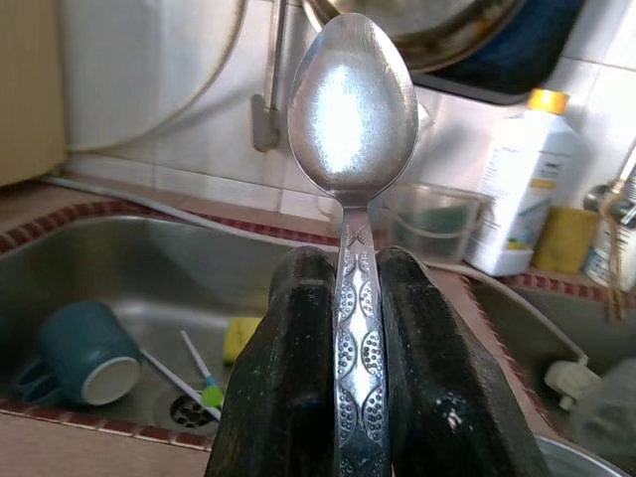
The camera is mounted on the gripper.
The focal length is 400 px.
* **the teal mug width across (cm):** 9.6
